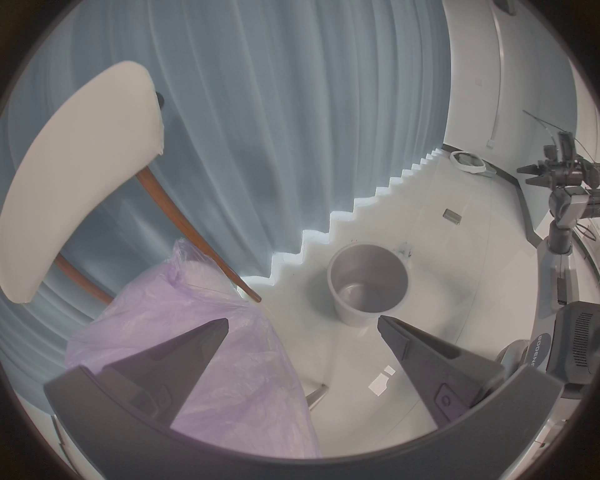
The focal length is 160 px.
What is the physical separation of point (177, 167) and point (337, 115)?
595mm

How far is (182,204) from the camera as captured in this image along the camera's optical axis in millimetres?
411

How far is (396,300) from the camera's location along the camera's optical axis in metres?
0.383

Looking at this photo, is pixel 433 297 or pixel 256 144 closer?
pixel 256 144

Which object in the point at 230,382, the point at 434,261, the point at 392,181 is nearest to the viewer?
the point at 230,382

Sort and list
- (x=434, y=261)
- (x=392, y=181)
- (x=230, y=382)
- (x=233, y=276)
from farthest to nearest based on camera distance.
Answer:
(x=392, y=181)
(x=434, y=261)
(x=233, y=276)
(x=230, y=382)

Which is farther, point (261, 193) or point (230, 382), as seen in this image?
point (261, 193)

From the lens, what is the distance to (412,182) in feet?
3.538

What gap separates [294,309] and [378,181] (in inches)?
36.12

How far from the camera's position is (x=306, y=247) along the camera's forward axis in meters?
0.822

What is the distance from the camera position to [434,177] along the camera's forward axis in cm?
109.7

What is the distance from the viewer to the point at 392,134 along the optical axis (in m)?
0.746

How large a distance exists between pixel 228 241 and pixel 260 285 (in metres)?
0.279

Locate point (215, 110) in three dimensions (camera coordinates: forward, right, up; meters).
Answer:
(0.314, -0.216, 0.332)

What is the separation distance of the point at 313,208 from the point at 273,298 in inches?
17.11

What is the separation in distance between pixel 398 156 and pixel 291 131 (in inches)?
33.15

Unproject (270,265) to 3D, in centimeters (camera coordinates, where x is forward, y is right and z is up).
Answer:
(71.9, -13.1, -11.3)

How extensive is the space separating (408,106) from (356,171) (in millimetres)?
614

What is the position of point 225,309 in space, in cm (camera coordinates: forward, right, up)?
(16.9, -8.7, -8.1)

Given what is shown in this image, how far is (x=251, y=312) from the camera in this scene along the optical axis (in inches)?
6.50

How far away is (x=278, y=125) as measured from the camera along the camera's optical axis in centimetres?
43.7

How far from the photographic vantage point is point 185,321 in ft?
0.520

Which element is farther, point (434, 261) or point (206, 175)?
point (434, 261)
